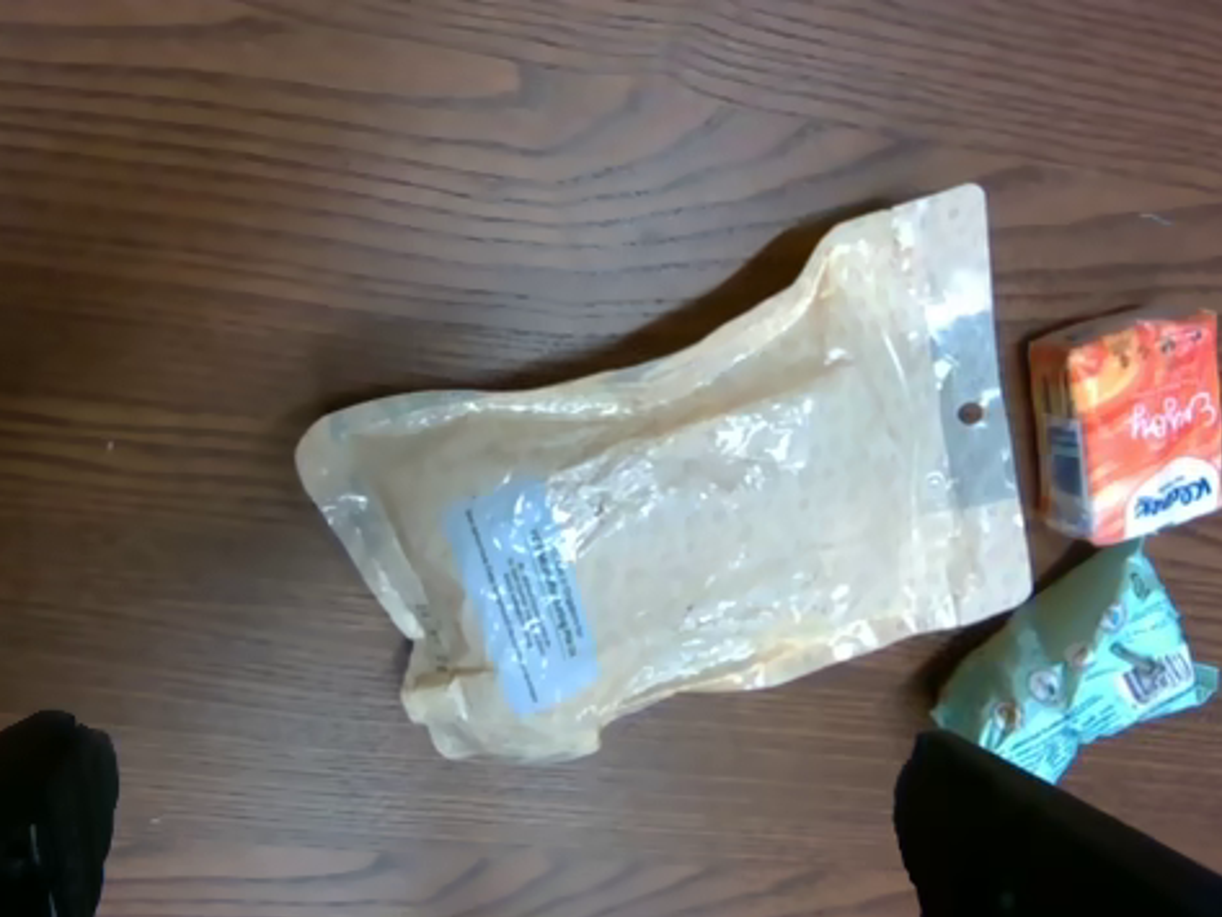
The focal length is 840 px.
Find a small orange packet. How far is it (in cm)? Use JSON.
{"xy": [1127, 396], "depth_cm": 28.1}
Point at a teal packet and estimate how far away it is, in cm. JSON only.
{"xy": [1088, 670], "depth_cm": 29.9}
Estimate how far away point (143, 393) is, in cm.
27.0
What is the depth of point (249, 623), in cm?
29.2
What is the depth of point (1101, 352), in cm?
27.9
